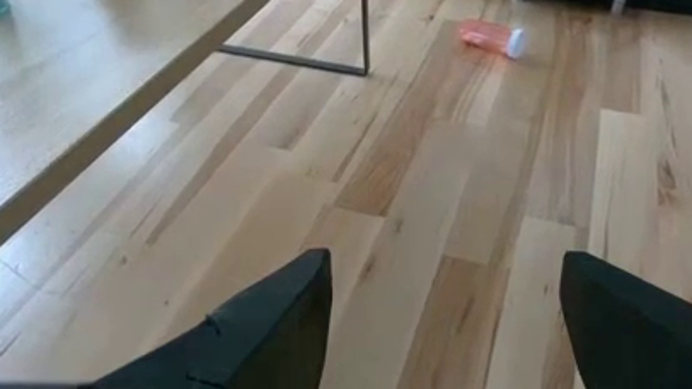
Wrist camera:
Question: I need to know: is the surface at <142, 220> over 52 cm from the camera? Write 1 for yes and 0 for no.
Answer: 0

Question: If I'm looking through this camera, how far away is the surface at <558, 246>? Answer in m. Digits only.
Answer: 0.339

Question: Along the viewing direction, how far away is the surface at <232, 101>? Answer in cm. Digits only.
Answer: 47.8

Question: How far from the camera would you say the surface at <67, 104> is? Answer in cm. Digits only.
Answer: 23.0

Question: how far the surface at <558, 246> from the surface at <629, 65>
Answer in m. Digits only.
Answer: 0.241

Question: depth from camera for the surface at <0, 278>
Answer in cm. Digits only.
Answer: 35.7

